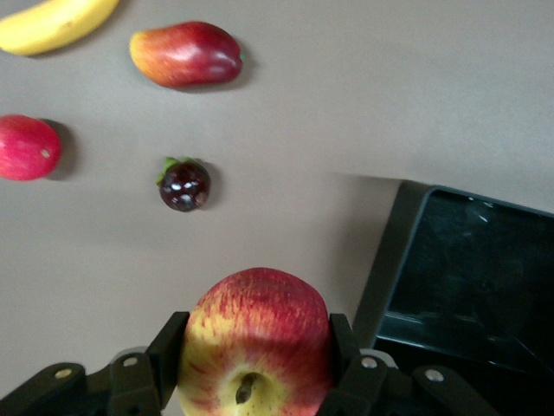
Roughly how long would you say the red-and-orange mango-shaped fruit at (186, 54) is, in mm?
115 mm.
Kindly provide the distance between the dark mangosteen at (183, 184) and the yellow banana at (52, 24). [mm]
218 mm.
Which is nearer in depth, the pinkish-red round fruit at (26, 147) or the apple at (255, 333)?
The apple.
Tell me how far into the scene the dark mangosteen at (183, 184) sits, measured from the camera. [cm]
37.7 cm.
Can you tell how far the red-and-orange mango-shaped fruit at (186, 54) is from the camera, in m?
0.337 m.
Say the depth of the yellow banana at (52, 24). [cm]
35.7 cm.
